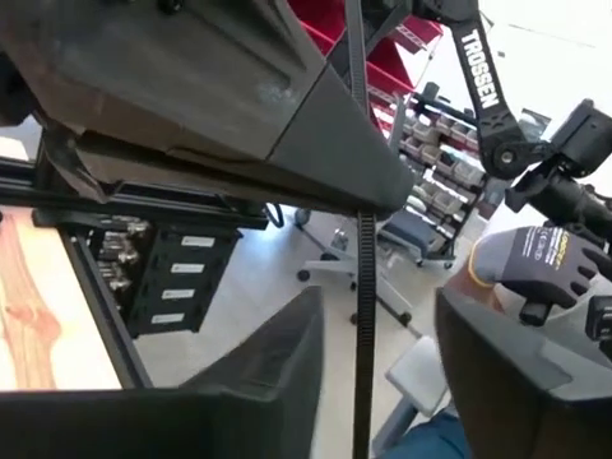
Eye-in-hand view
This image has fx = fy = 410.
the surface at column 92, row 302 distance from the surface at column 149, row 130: 0.3 metres
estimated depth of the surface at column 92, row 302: 0.4 metres
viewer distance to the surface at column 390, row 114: 2.2 metres
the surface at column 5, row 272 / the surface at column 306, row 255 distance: 2.1 metres
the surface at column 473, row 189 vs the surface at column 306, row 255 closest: the surface at column 306, row 255
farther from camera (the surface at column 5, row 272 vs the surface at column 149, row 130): the surface at column 5, row 272
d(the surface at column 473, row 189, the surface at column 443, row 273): 0.7 metres
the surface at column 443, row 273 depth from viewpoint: 3.1 metres
